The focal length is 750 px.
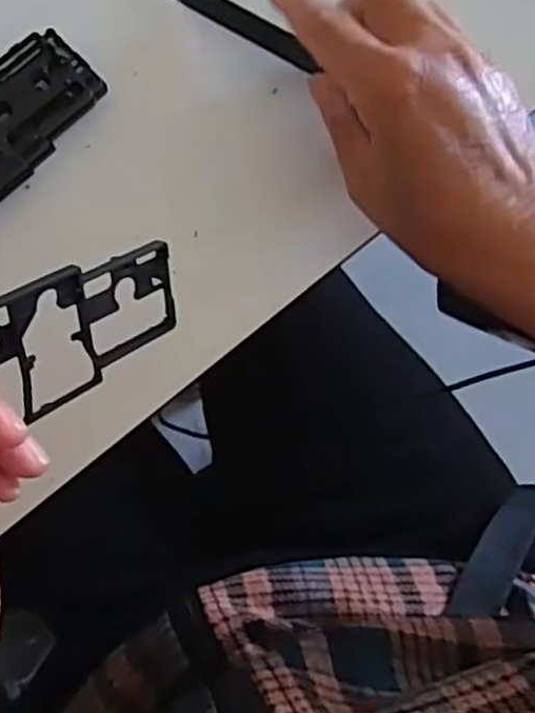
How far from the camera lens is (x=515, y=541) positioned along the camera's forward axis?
447mm

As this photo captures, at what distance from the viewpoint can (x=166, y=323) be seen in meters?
0.263

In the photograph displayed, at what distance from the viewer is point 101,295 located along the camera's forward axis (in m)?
0.236

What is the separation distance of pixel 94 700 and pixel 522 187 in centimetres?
31.2

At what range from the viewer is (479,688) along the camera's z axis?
0.297 metres

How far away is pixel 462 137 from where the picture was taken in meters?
0.264

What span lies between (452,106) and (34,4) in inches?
7.58

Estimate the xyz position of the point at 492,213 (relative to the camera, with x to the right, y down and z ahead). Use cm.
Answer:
(7.8, -5.1, 27.0)

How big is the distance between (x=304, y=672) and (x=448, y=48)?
23.7cm

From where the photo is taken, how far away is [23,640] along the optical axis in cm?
27.8

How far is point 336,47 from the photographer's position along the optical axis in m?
0.272

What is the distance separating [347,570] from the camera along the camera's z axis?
41.9cm

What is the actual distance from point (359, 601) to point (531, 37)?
286 millimetres

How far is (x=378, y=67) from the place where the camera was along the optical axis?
262 millimetres

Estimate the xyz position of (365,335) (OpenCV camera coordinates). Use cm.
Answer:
(6.8, -1.6, 54.2)

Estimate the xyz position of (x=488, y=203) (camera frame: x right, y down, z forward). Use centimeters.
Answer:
(7.7, -5.4, 26.9)

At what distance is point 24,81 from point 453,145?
0.177 meters

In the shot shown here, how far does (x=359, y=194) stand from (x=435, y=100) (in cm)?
5.0
